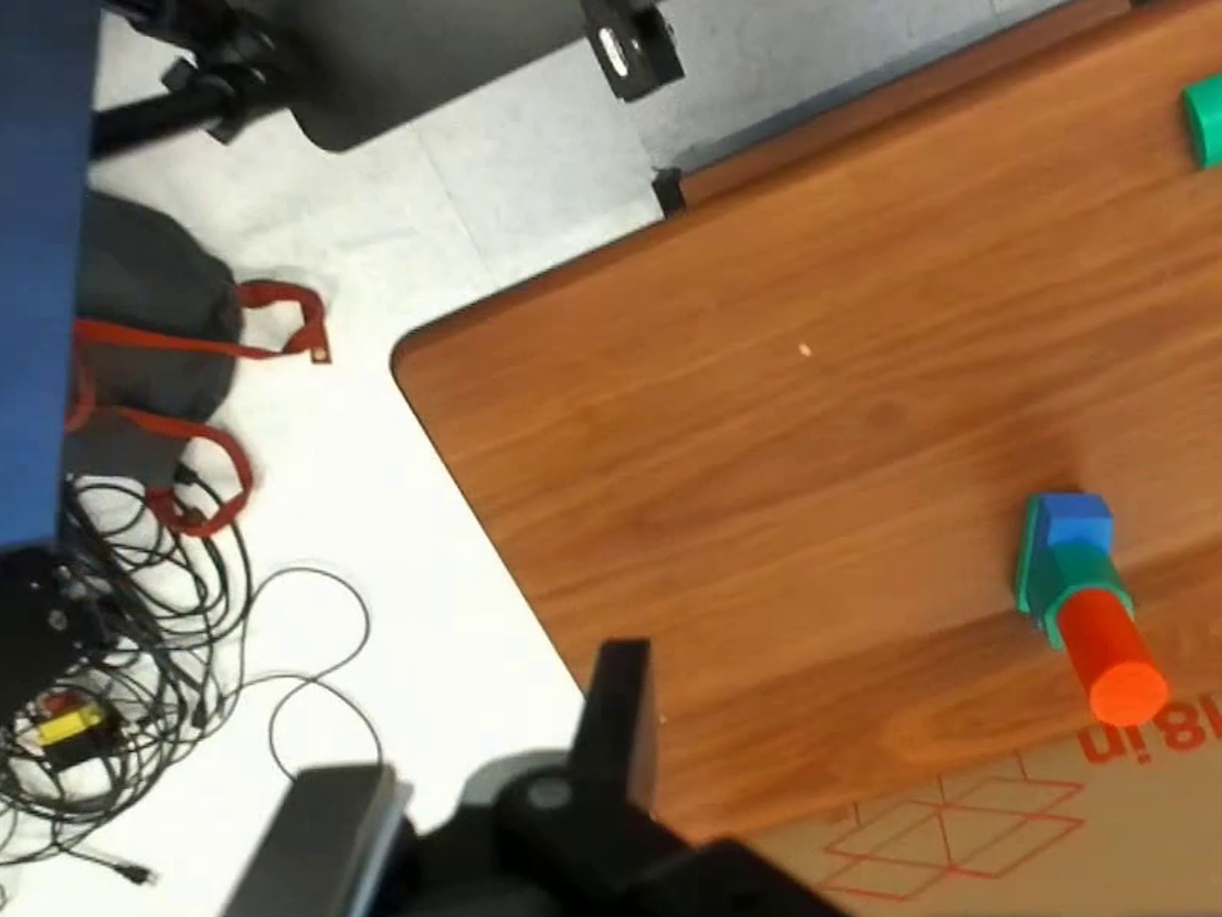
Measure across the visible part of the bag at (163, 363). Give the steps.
Real size: about 27.4 cm
Endpoints: (106, 474), (218, 259)
Size in pixels = sqrt((218 - 106)^2 + (474 - 259)^2) = 242 px
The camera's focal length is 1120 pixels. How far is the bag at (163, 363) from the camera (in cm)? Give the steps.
Distance = focal length * real size / size in pixels = 1120 * 27.4 / 242 = 126.8 cm
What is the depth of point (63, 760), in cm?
152.2
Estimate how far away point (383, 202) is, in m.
1.244
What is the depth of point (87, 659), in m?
1.419
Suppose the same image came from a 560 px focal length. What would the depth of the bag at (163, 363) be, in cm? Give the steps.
Distance = focal length * real size / size in pixels = 560 * 27.4 / 242 = 63.4 cm
